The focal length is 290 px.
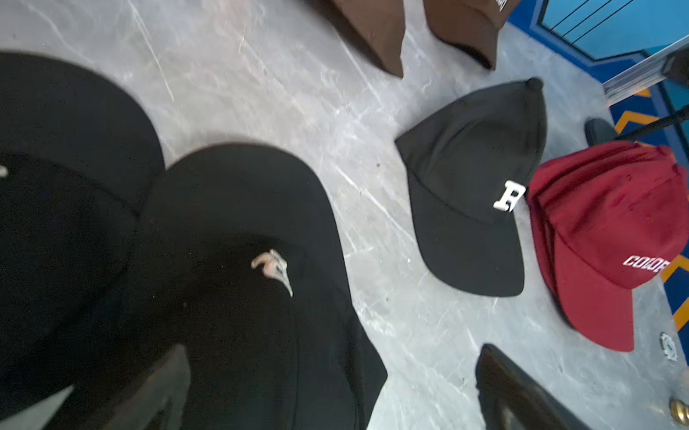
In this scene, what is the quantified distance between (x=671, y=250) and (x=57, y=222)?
583mm

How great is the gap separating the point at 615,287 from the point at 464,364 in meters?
0.24

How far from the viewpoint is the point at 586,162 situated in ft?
1.39

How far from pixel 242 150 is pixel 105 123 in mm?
99

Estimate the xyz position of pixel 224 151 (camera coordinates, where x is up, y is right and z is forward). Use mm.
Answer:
(47, -95, 228)

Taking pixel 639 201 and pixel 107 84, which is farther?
pixel 639 201

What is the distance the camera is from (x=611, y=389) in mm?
419

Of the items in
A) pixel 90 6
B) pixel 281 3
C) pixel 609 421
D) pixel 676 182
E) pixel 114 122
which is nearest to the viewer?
pixel 114 122

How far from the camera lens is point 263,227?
0.23 metres

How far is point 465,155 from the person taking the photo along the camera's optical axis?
1.090 ft

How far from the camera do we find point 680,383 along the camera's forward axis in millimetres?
499

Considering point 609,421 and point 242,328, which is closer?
point 242,328

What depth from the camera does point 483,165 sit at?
0.33 meters

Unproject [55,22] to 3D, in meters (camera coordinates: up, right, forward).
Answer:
(0.151, -0.242, 0.230)

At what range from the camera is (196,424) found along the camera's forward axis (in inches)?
4.73

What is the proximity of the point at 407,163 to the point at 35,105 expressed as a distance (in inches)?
12.99

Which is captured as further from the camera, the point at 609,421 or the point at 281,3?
the point at 609,421

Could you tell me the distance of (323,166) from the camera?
0.31 m

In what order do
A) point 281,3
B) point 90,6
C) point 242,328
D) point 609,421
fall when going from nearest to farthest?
point 242,328, point 90,6, point 281,3, point 609,421

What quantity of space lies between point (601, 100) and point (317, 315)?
32.36 inches

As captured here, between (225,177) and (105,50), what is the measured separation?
158mm

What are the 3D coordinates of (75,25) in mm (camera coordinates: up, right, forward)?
(152, -231, 236)

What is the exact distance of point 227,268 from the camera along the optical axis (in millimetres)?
189
